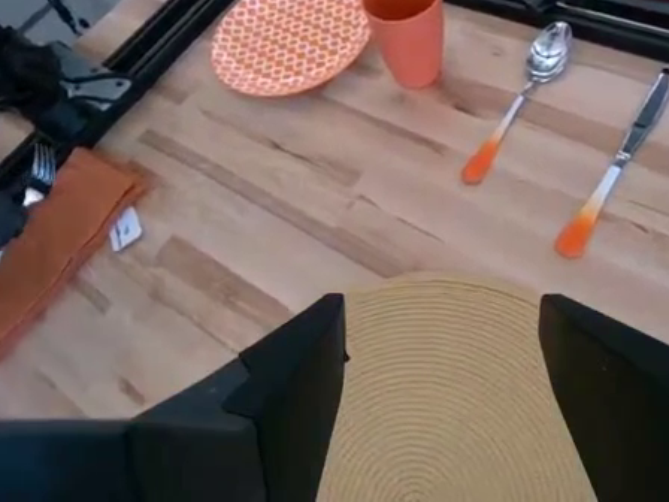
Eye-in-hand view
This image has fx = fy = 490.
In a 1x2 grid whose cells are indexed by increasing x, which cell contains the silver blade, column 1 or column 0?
column 1
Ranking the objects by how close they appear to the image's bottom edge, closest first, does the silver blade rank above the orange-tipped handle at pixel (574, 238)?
no
